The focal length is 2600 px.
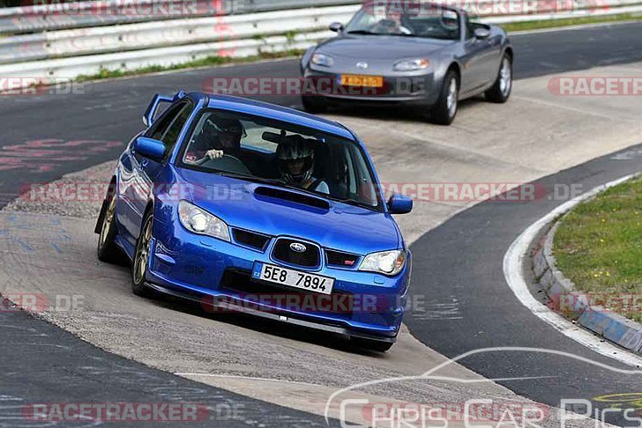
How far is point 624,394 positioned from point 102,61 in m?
27.8

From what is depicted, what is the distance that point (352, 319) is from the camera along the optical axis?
17.1 meters

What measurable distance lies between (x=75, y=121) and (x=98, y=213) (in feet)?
30.6

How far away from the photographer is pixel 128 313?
16106 millimetres

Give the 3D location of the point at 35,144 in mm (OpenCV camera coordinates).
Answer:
(-3492, -847, 31773)

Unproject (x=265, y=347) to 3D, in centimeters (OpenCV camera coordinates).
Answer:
(-33, 80, 1557)

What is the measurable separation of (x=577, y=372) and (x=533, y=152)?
755 inches

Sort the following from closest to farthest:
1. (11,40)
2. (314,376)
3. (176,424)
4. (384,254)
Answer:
(176,424), (314,376), (384,254), (11,40)

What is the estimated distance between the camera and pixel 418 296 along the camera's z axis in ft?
75.1

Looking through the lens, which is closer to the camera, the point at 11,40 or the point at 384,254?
the point at 384,254

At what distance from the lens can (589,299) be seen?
21474mm

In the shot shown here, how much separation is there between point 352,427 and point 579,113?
3010 centimetres

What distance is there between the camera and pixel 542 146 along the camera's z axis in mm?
37477

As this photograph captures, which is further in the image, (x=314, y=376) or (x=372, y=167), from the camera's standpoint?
(x=372, y=167)

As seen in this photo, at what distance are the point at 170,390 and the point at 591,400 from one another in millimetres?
4404

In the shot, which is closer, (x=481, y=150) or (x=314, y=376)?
(x=314, y=376)

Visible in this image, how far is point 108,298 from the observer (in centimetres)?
1715

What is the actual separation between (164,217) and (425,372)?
79.2 inches

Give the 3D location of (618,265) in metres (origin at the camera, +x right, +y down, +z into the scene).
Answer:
(2.67, 0.46, 23.30)

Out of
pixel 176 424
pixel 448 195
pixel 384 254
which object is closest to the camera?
pixel 176 424

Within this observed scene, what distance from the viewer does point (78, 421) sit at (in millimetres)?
11216

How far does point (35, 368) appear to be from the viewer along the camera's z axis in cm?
1293

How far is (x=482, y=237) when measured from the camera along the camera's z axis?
1114 inches
